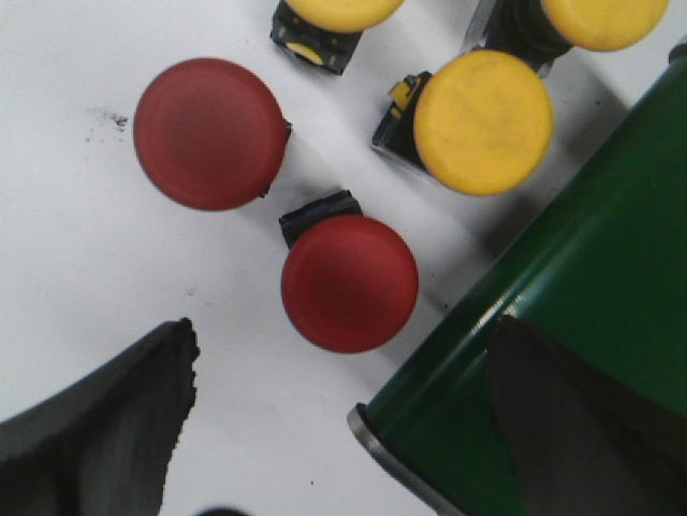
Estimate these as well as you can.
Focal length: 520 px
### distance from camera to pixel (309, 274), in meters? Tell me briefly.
From the viewpoint of this photo, pixel (309, 274) is 0.142 m away.

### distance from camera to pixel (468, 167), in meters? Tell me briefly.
From the viewpoint of this photo, pixel (468, 167) is 0.143 m away.

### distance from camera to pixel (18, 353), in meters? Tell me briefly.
From the viewpoint of this photo, pixel (18, 353) is 0.210 m away.

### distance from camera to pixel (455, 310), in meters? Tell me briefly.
From the viewpoint of this photo, pixel (455, 310) is 0.165 m away.

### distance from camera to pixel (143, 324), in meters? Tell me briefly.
From the viewpoint of this photo, pixel (143, 324) is 0.214 m away.

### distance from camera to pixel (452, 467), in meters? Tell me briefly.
From the viewpoint of this photo, pixel (452, 467) is 0.159 m away.

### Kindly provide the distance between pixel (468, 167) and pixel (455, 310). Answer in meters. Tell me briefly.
The vector from pixel (468, 167) to pixel (455, 310) has a length of 0.047 m.

